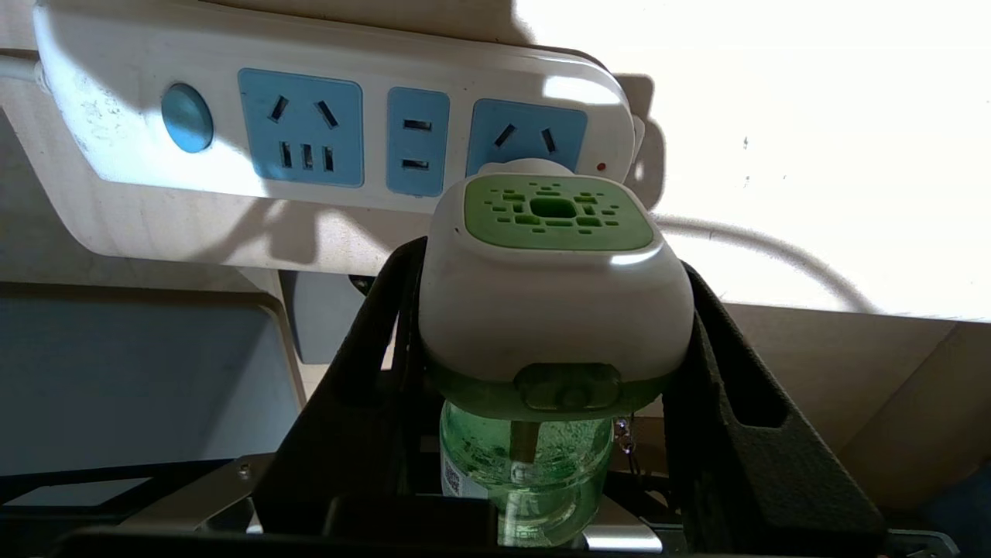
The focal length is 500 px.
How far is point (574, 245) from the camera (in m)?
0.09
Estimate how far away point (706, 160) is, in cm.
19.5
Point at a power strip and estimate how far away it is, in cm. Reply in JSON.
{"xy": [225, 99], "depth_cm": 15.2}
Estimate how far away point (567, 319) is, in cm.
8.2
